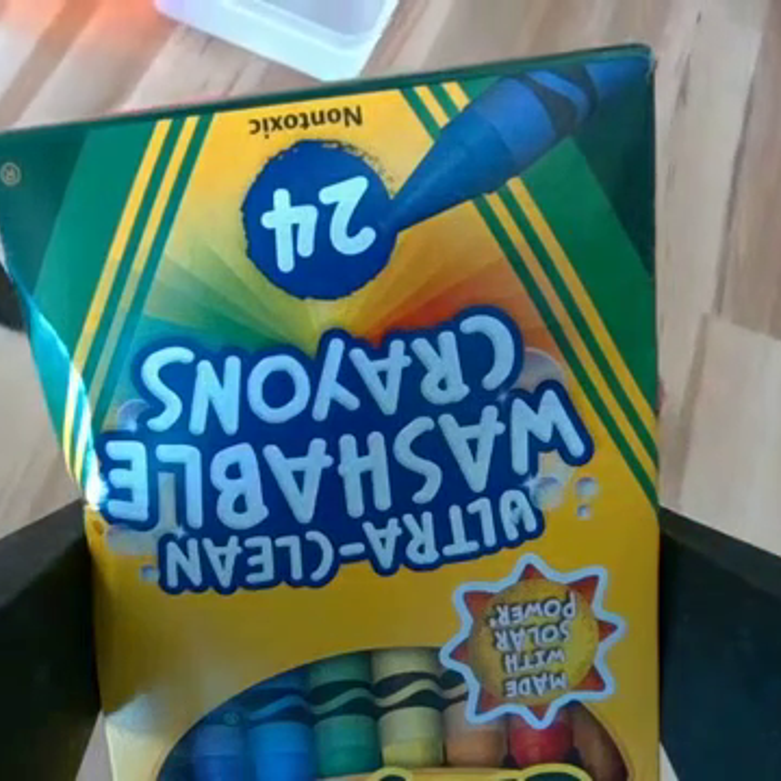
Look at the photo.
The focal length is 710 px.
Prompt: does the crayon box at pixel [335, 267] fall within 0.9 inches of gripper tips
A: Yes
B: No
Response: B

